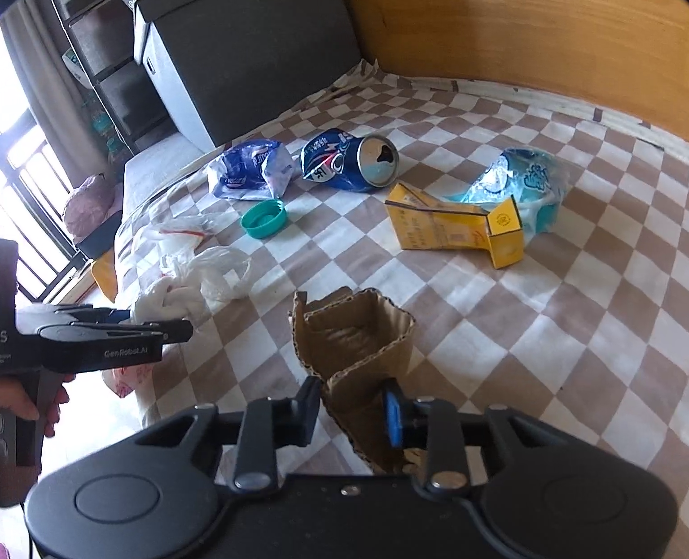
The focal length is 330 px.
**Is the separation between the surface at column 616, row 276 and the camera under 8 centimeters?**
No.

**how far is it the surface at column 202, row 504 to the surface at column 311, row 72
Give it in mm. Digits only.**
658

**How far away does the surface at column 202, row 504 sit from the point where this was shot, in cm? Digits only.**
4.4

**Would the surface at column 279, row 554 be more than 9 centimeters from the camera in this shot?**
No.

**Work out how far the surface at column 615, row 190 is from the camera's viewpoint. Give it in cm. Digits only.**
23.6

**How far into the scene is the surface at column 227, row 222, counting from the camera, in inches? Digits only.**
15.0

